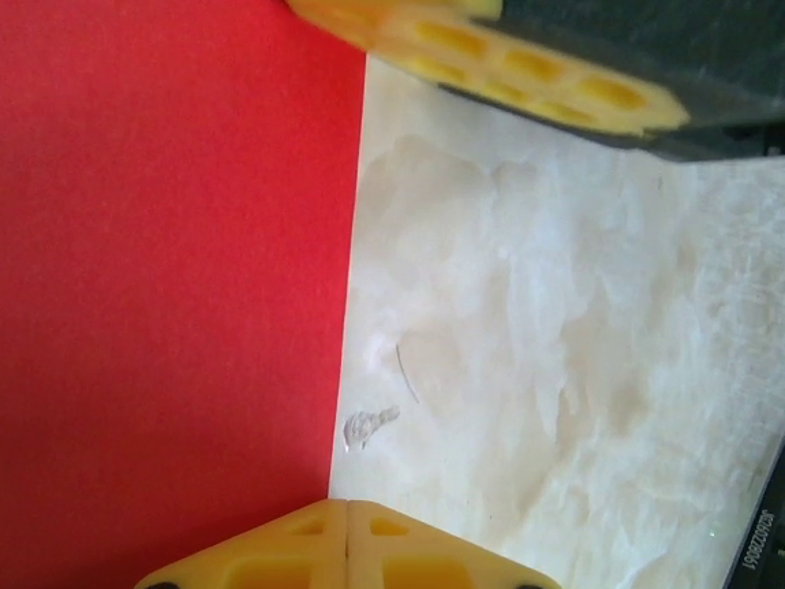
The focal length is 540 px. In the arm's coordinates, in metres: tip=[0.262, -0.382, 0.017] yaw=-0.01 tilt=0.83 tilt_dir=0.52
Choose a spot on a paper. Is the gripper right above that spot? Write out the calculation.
Paper: pixel (120, 301)
Going straight down, the gripper lands at: (333, 521)
Offset right in the image ≈ -0.036 m
Offset up in the image ≈ 0.040 m
Image right, in the arm's axes = (cos(yaw), sin(yaw)) = (cos(-0.01), sin(-0.01)) = (1.000, -0.010)
Image up, in the arm's axes = (-sin(yaw), cos(yaw)) = (0.010, 1.000)
Move = offset right × image right + offset up × image up = -0.036 × (1.000, -0.010) + 0.040 × (0.010, 1.000) = (-0.036, 0.040) m
Goal = tip + move = (0.262, -0.382) + (-0.036, 0.040) = (0.226, -0.342) m
Length of the move = √((-0.036)² + 0.040²) = 0.054 m
Lined up (within 0.02 m)? 0.054 ≥ 0.02, so no
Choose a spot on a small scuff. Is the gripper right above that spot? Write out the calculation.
Small scuff: pixel (370, 424)
Going straight down, the gripper lands at: (333, 521)
Offset right in the image ≈ 0.009 m
Offset up in the image ≈ 0.016 m
Image right, in the arm's axes = (cos(yaw), sin(yaw)) = (cos(-0.01), sin(-0.01)) = (1.000, -0.010)
Image up, in the arm's axes = (-sin(yaw), cos(yaw)) = (0.010, 1.000)
Move = offset right × image right + offset up × image up = 0.009 × (1.000, -0.010) + 0.016 × (0.010, 1.000) = (0.009, 0.016) m
Goal = tip + move = (0.262, -0.382) + (0.009, 0.016) = (0.271, -0.366) m
Length of the move = √(0.009² + 0.016²) = 0.018 m
Lined up (within 0.02 m)? 0.018 < 0.02, so yes
